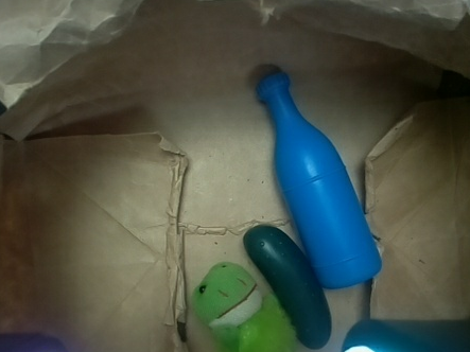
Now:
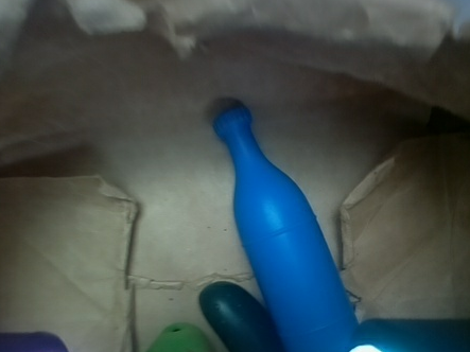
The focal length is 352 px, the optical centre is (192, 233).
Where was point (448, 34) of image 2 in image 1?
[467, 12]
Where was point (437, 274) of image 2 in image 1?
[444, 219]
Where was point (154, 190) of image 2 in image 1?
[200, 147]
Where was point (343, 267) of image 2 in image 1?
[365, 212]
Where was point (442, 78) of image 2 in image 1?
[456, 48]
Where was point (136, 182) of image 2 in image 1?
[183, 140]
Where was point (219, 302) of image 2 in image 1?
[263, 240]
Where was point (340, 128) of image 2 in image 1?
[363, 93]
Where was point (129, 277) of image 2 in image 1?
[180, 224]
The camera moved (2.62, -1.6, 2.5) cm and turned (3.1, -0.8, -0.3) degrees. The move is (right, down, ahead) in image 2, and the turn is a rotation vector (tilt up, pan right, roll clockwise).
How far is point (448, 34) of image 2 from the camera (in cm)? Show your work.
In image 1: (467, 12)
Lens distortion: too large to triangulate
Estimated depth ≈ 5.9 cm
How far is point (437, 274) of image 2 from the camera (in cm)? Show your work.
In image 1: (444, 219)
Lens distortion: too large to triangulate
Estimated depth ≈ 15.6 cm
